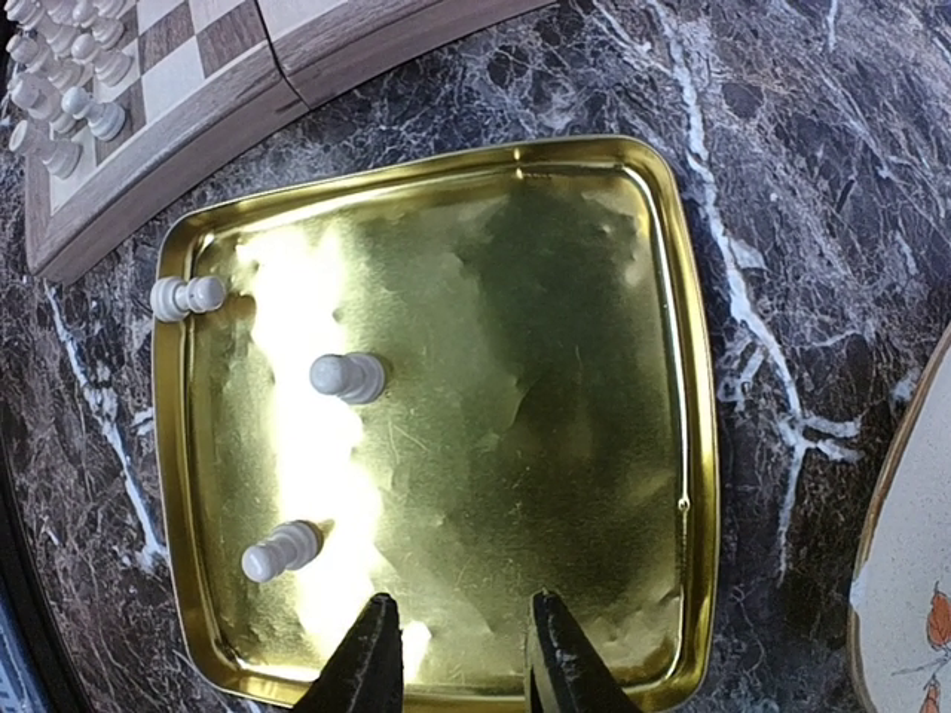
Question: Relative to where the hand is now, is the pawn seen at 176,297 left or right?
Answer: Left

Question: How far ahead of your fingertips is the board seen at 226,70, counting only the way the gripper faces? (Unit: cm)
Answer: Approx. 11.9 centimetres

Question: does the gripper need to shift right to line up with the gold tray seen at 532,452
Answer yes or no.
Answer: Yes

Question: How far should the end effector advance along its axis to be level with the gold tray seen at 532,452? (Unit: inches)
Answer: Approx. 2.2 inches

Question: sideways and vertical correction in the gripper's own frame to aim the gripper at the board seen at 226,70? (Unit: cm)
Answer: 8.6 centimetres left, then 11.6 centimetres up

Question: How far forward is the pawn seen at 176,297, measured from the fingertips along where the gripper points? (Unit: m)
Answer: Approx. 0.087 metres

